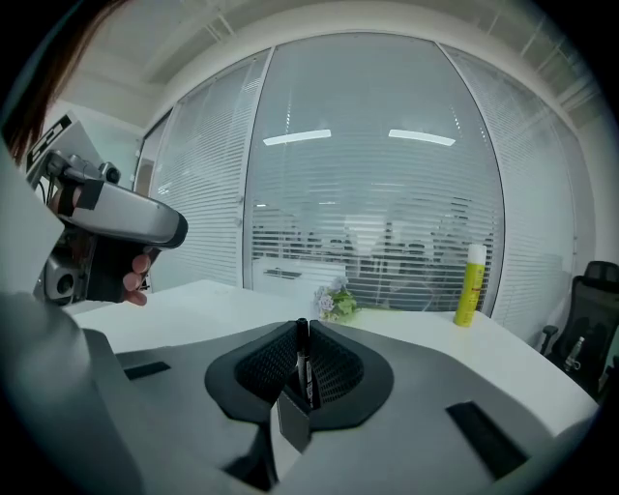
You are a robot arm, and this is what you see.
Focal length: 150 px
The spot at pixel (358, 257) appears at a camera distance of 465 millimetres.
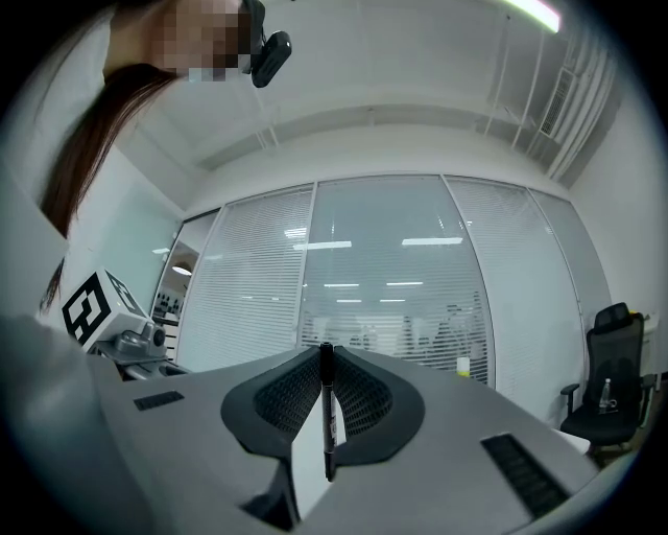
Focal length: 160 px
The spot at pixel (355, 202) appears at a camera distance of 1102 millimetres.
